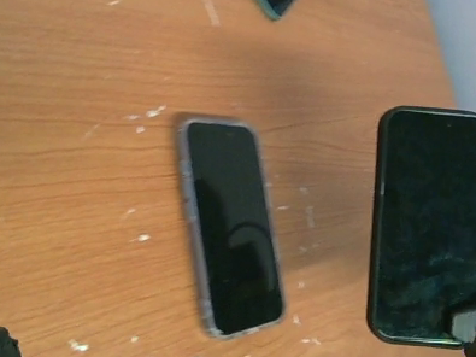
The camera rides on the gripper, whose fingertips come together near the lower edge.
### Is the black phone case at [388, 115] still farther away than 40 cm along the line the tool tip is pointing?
No

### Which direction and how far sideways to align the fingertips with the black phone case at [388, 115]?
Right by 9.5 cm

